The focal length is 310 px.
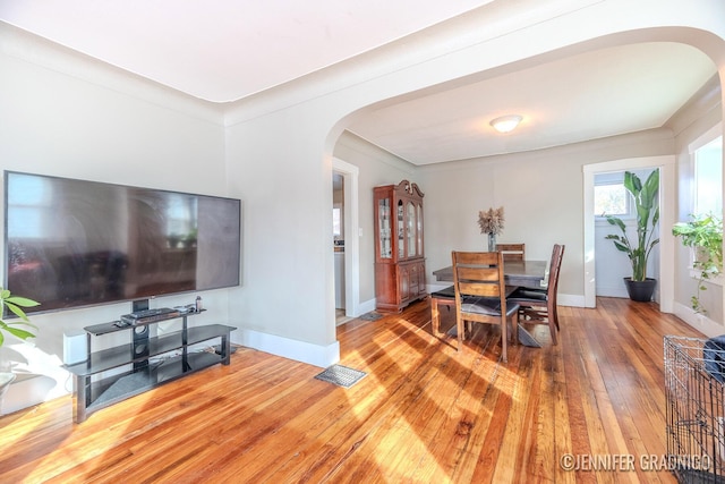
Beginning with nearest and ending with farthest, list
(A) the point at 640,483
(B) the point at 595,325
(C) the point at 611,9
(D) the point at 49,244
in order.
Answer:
(A) the point at 640,483 → (C) the point at 611,9 → (D) the point at 49,244 → (B) the point at 595,325

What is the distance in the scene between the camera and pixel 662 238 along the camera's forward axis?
4191 millimetres

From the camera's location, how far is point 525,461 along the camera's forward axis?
5.08 ft

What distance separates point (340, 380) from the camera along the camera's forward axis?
2469 millimetres

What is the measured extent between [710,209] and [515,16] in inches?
133

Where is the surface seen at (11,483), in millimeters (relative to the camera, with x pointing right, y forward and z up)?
(-1646, 1471, -1133)

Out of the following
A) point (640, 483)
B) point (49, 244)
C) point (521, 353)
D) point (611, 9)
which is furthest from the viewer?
point (521, 353)

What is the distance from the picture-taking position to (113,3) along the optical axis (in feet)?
5.57

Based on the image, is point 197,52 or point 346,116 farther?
point 346,116

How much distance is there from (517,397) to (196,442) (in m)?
2.03

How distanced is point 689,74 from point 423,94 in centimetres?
237

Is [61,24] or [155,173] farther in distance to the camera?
[155,173]

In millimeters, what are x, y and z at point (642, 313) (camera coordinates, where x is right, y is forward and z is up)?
(3818, 4266, -972)

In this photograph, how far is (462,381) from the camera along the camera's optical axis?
239cm

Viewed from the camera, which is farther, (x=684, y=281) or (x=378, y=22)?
(x=684, y=281)

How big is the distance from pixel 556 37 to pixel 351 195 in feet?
9.58

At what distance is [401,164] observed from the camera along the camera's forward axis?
5637 mm

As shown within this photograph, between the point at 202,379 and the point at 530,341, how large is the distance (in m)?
3.04

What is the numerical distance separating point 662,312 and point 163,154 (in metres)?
6.25

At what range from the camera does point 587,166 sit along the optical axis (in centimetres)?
470

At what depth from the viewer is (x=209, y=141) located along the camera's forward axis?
322cm

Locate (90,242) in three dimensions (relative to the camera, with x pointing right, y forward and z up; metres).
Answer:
(-1.86, 2.14, 0.00)

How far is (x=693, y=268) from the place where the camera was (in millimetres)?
3551
